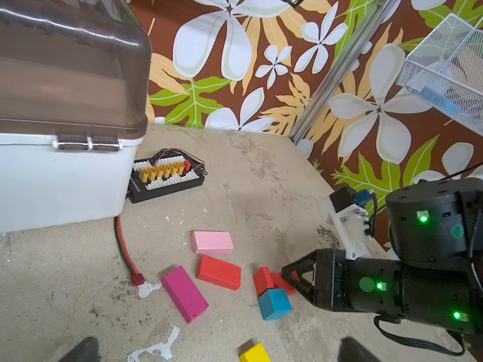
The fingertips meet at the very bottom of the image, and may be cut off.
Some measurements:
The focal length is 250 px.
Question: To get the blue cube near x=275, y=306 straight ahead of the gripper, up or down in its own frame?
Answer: To aim directly at the blue cube near x=275, y=306, the end effector must shift, in its own frame, down.

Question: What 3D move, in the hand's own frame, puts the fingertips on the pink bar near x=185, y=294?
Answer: The hand-frame displacement from the fingertips to the pink bar near x=185, y=294 is 3.8 cm to the left, 12.8 cm down and 16.4 cm forward.

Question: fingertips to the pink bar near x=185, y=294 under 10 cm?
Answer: No

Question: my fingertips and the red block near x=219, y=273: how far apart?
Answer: The red block near x=219, y=273 is 24.3 cm away.

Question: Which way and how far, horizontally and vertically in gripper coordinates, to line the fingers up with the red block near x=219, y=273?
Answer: Shift 0.4 cm to the right and 13.1 cm down.

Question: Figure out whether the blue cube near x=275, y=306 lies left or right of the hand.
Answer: My answer: right.

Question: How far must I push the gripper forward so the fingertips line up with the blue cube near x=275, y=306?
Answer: Roughly 17.4 cm ahead of the tips.

